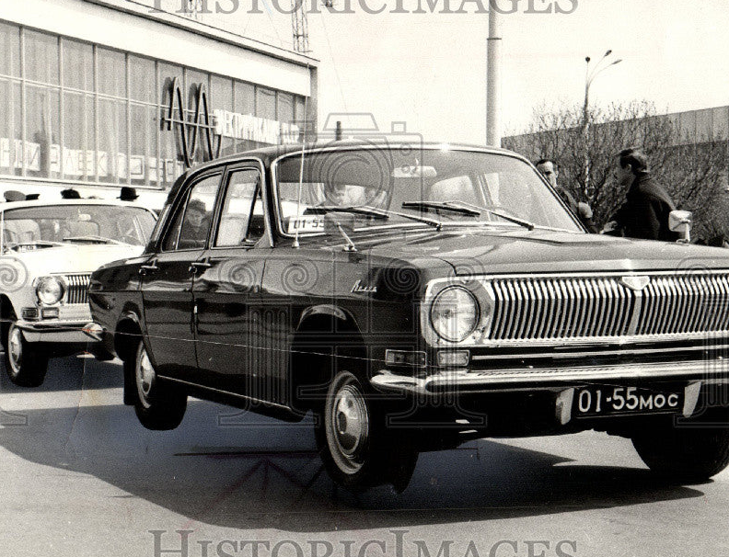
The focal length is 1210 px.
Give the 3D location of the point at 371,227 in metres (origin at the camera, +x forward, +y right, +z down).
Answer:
(6.18, 0.04, -0.26)

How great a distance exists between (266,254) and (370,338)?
4.17ft

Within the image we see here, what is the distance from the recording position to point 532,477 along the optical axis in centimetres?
638

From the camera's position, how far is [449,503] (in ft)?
18.8

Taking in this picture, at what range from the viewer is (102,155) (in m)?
31.8

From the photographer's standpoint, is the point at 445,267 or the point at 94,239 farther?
the point at 94,239

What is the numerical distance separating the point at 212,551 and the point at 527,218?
2741 millimetres

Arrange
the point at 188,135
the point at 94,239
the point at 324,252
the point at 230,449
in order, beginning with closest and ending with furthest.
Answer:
the point at 324,252 → the point at 230,449 → the point at 94,239 → the point at 188,135

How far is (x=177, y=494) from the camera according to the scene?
5.96 m

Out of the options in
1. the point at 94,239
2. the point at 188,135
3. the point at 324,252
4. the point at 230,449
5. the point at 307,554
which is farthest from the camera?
the point at 188,135

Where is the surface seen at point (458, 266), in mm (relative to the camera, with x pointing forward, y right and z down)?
(5130, 400, -53)

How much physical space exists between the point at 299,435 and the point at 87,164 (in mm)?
24248

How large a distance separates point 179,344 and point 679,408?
10.0ft

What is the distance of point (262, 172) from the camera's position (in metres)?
6.70

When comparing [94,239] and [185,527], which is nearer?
[185,527]

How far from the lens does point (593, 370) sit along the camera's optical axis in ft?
17.2

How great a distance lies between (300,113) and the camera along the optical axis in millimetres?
40494

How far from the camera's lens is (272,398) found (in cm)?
611

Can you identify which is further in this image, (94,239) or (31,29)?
(31,29)

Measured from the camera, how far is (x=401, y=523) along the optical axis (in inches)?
210

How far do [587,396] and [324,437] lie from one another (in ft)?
4.31

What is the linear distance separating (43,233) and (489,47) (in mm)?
5749

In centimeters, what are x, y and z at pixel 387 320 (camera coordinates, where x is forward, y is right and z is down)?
(518, 10, 18)
